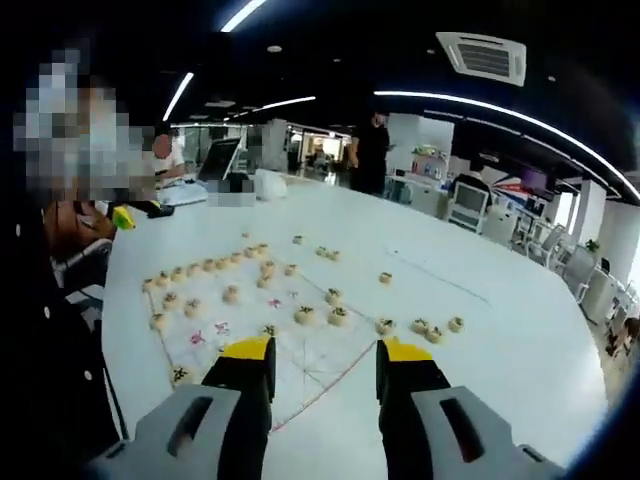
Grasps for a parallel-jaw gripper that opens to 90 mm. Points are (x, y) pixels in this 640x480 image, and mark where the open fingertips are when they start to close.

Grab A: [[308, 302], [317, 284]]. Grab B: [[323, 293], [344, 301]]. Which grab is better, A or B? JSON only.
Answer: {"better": "B", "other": "misses"}

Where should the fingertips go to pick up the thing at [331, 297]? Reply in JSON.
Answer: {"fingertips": [[319, 295], [347, 300]]}

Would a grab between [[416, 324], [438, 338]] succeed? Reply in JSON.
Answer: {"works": false, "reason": "too_narrow"}

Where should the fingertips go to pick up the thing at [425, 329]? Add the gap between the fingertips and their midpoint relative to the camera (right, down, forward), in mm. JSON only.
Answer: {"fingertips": [[404, 317], [450, 345]], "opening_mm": 83, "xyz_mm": [144, 127, 254]}

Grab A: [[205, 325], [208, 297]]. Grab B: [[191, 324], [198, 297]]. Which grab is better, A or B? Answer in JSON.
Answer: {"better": "B", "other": "slips"}

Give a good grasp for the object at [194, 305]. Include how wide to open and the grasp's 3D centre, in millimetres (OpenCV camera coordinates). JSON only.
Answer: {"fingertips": [[187, 299], [203, 319]], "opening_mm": 51, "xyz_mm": [-175, 91, 234]}

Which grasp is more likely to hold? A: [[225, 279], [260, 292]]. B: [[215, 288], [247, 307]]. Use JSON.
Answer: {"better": "B", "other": "misses"}

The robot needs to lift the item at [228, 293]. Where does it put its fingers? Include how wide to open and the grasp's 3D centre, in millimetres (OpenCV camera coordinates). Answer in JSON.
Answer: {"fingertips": [[221, 293], [245, 297]], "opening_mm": 39, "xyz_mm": [-132, 78, 276]}

